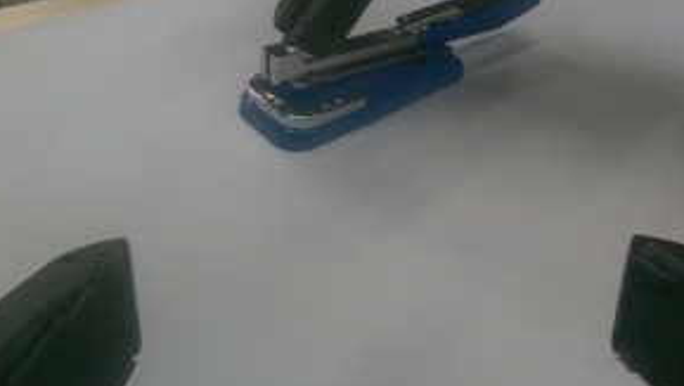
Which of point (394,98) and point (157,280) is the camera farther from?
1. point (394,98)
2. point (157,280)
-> 1
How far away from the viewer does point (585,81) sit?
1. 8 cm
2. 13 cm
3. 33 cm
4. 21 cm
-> 3
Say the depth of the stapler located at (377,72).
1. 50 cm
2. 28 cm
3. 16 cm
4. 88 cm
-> 2
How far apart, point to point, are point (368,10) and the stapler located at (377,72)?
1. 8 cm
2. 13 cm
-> 2
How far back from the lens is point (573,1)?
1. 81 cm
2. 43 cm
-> 2
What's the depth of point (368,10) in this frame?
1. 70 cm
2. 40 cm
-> 2
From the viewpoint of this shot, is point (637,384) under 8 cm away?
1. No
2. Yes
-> 1
